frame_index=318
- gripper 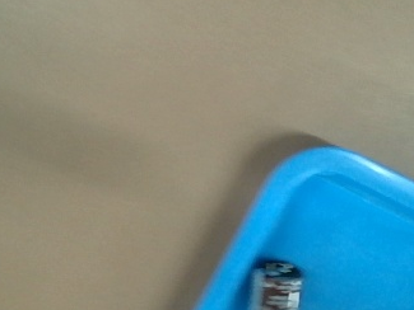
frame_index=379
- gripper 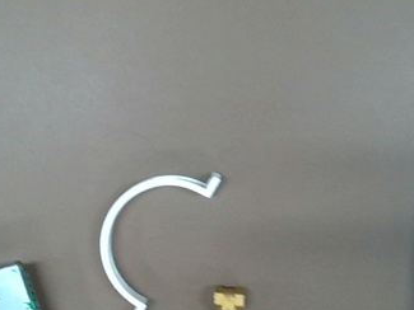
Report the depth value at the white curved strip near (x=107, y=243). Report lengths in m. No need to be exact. Depth: 0.56 meters.
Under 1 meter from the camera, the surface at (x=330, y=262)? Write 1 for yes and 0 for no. 1
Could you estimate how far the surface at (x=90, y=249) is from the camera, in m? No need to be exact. It's roughly 0.58 meters from the lens.
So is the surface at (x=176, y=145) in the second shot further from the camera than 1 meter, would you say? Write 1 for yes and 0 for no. 0
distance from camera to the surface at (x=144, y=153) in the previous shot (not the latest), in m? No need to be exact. 0.31 meters, roughly.
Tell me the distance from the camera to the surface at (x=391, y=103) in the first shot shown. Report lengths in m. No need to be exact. Roughly 0.30 meters from the viewpoint.
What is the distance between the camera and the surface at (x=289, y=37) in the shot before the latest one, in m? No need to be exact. 0.29 meters, roughly.
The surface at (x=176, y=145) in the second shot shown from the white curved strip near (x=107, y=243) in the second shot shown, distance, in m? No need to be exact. About 0.14 meters apart.
